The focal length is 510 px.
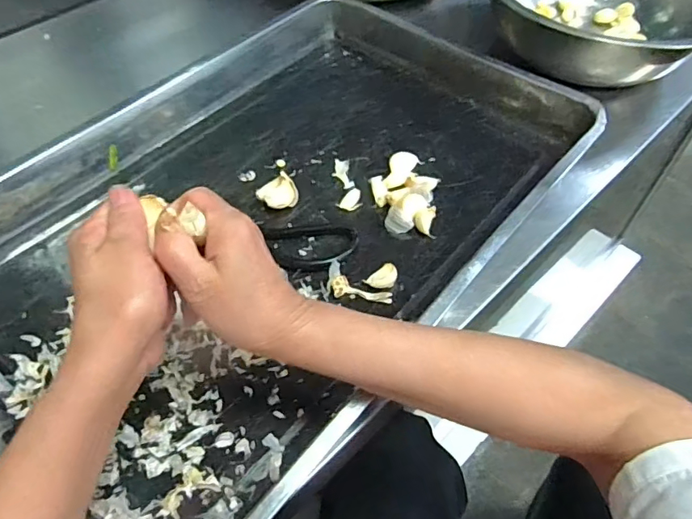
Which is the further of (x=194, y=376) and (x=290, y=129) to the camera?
(x=290, y=129)

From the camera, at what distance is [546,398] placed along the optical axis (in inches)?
11.45

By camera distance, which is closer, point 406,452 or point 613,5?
point 406,452

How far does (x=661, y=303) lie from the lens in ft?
4.26

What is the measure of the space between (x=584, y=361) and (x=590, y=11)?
1.811 feet

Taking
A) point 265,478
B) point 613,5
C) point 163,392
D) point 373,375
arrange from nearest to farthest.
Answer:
point 373,375 < point 265,478 < point 163,392 < point 613,5

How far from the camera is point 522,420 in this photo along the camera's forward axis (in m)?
0.29

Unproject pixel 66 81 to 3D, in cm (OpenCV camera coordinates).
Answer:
(-36.1, -22.7, 70.6)

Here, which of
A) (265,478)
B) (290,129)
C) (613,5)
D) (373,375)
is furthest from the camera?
(613,5)

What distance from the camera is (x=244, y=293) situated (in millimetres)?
296

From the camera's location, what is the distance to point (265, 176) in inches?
21.04

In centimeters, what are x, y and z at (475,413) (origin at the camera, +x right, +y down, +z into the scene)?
(8.1, 9.6, 30.4)

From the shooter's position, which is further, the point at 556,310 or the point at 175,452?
the point at 556,310

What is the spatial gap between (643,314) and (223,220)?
1.29 meters

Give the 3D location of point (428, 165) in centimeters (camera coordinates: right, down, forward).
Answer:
(8.6, -9.5, 53.9)

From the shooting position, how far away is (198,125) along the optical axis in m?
0.58

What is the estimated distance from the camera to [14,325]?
42.2 cm

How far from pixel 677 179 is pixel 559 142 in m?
1.10

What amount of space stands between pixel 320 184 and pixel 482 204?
0.16m

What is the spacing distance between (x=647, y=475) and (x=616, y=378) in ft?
0.19

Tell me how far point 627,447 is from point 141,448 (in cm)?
32.1

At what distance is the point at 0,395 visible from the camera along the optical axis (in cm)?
37.3

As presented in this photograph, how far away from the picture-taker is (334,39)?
658 mm
